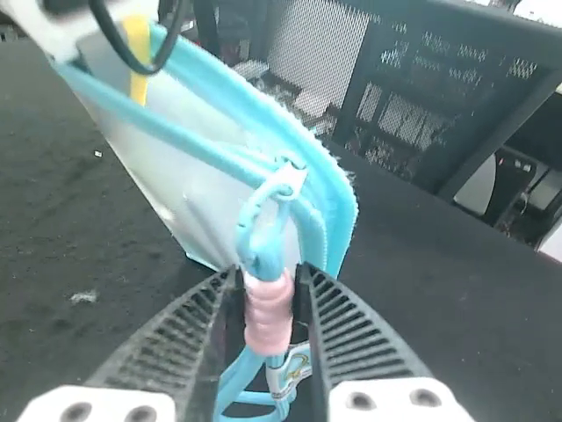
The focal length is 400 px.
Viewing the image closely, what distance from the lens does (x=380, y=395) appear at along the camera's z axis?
0.075 m

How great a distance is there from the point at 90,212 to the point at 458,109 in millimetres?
379

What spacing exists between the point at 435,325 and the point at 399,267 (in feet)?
0.188

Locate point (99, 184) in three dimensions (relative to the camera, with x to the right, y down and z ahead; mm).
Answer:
(-157, -20, 354)

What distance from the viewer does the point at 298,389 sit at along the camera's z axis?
245 millimetres

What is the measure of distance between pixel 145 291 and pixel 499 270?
1.010 feet

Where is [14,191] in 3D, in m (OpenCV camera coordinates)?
(-0.216, -0.013, 0.330)

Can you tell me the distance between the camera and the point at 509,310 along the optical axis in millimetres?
332

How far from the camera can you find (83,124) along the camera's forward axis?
1.370ft

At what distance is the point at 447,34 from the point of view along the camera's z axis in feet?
1.300

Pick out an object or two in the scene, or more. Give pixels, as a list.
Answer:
- slider (288, 178)

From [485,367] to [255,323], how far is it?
0.234 metres

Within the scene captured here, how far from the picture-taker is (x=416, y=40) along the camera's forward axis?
417mm

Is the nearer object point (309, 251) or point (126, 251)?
point (309, 251)

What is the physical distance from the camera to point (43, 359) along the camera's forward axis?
0.235 metres

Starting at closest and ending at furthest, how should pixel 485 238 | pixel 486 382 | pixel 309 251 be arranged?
pixel 309 251 → pixel 486 382 → pixel 485 238

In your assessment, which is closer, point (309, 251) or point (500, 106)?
point (309, 251)

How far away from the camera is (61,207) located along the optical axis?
1.069 feet
